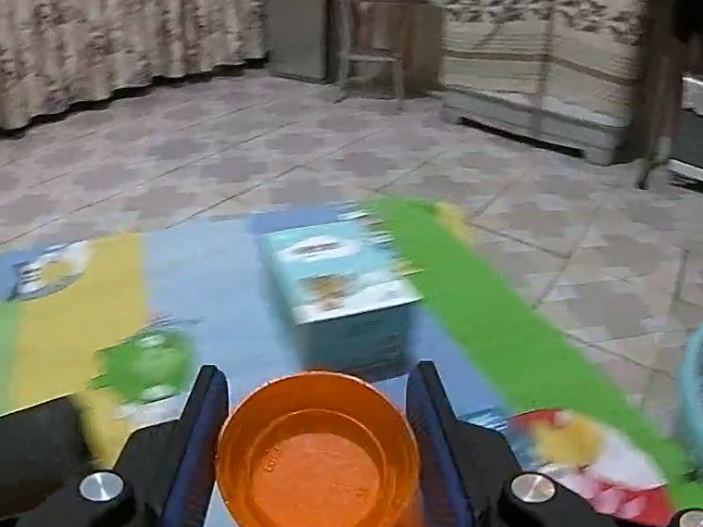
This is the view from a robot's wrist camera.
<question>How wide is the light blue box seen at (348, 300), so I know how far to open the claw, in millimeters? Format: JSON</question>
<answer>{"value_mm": 77}</answer>
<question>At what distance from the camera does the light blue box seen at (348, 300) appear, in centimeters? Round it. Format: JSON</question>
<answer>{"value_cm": 33}</answer>
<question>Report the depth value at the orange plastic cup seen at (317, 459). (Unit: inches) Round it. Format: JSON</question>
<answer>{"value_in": 4}</answer>
